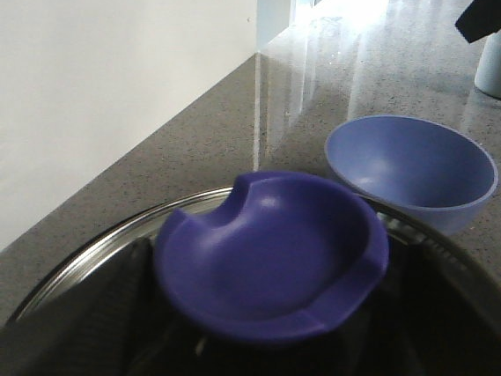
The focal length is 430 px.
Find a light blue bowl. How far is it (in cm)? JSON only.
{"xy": [416, 165], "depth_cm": 45.3}
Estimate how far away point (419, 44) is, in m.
0.852
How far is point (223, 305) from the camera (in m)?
0.105
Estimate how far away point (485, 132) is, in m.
0.571
